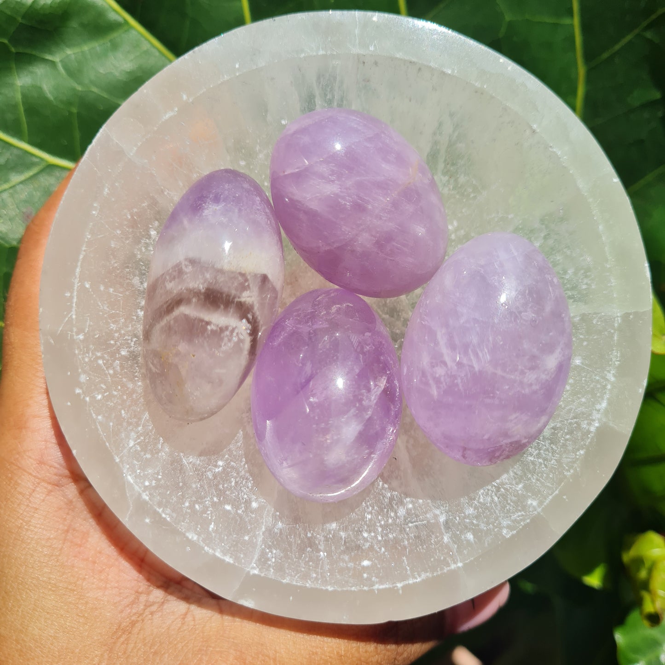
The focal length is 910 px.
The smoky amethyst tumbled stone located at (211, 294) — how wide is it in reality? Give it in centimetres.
2.5cm

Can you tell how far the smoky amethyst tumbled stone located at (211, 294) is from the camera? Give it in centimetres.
17.1cm

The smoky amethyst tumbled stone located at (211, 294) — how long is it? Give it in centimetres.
4.8cm

